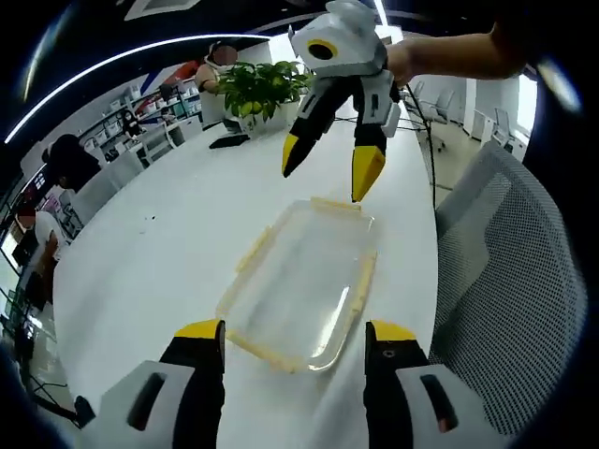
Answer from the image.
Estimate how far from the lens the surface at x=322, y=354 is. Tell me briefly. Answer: Roughly 17.4 cm from the viewpoint.
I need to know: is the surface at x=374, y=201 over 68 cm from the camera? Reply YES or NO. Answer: NO
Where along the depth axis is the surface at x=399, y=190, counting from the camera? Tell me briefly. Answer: Around 34.8 cm.
